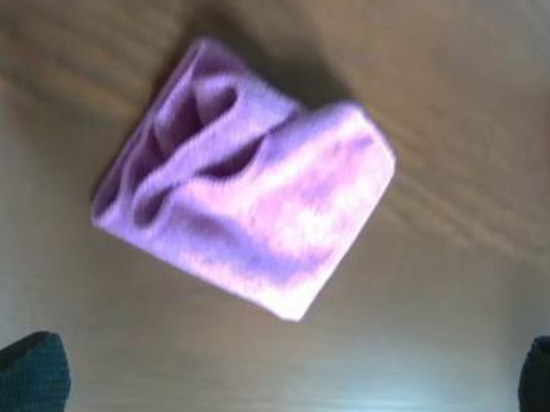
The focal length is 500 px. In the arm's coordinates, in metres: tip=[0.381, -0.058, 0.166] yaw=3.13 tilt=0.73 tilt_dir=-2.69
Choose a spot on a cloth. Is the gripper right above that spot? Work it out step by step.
Cloth: pixel (248, 176)
Going straight down, the gripper lands at: (51, 206)
Error right in the picture ≈ 0.071 m
Error up in the picture ≈ 0.016 m
Picture right, in the arm's axes = (cos(yaw), sin(yaw)) = (cos(3.13), sin(3.13)) = (-1.000, 0.012)
Picture up, in the arm's axes = (-sin(yaw), cos(yaw)) = (-0.012, -1.000)
Move = error right · picture right + error up · picture up = 0.071 · (-1.000, 0.012) + 0.016 · (-0.012, -1.000) = (-0.071, -0.015) m
New position = tip + move = (0.381, -0.058) + (-0.071, -0.015) = (0.310, -0.073) m
Length of the move = √((-0.071)² + (-0.015)²) = 0.073 m
Lined up (within 0.02 m)? 0.073 ≥ 0.02, so no
